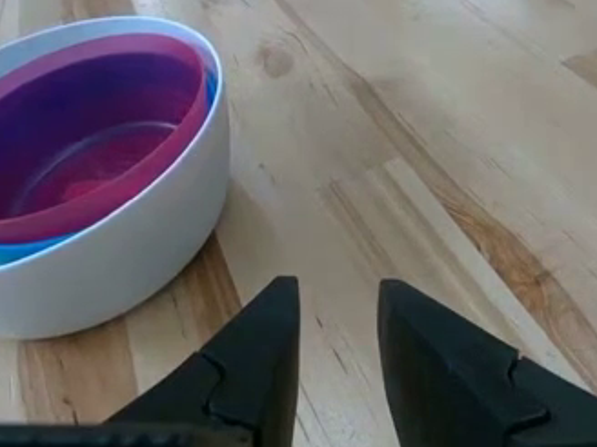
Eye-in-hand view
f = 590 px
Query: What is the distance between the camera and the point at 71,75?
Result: 27.6 centimetres
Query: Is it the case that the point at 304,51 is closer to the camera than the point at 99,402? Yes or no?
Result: no
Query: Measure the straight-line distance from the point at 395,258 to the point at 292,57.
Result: 16.2 centimetres
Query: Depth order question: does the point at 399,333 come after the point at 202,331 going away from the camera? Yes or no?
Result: no
